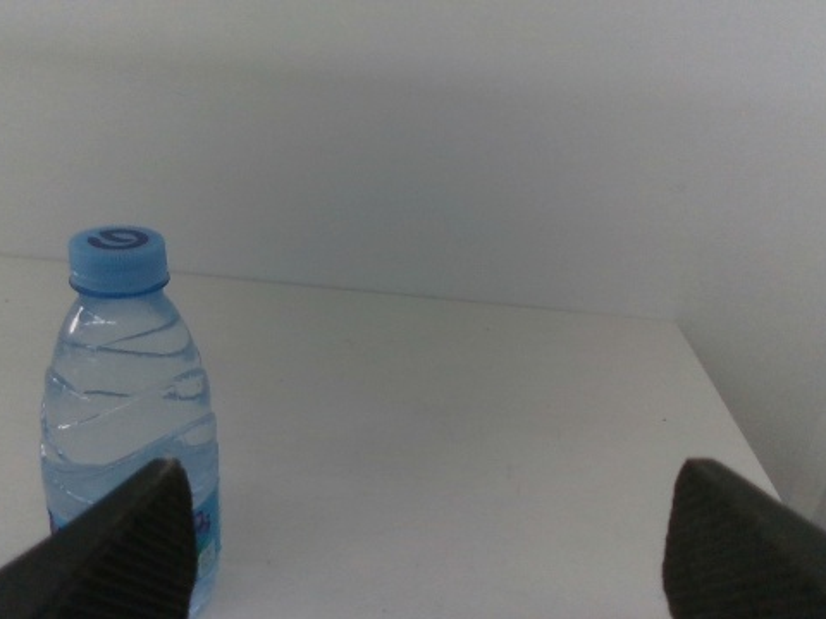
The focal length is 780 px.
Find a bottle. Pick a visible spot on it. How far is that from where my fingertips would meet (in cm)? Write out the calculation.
Where the fingertips would meet: pixel (427, 523), depth ≈ 11.9 cm
Bottle: pixel (128, 415), depth ≈ 27.5 cm
Forward = object depth - fingertip depth = 27.5 - 11.9 = 15.6 cm
Right of the fingertips ≈ -9.6 cm
Down from the fingertips ≈ 0.4 cm
Straight-line distance = √(forward² + right² + down²) = √(15.6² + (-9.6)² + 0.4²) = 18.3 cm
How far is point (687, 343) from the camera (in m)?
0.627
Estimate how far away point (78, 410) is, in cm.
27.4
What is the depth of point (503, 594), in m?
0.358
